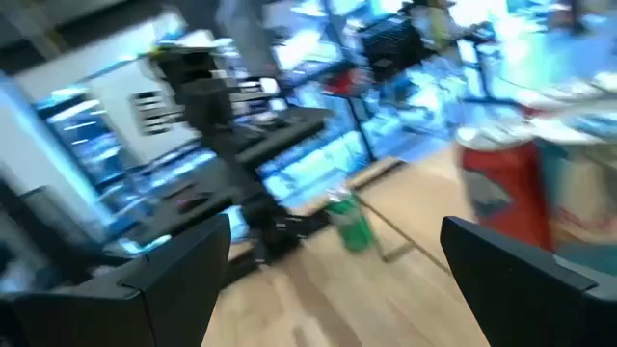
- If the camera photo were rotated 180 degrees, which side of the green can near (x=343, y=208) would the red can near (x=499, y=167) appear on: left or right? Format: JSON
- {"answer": "left"}
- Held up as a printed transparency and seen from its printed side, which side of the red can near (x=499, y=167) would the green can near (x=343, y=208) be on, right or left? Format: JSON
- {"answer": "left"}
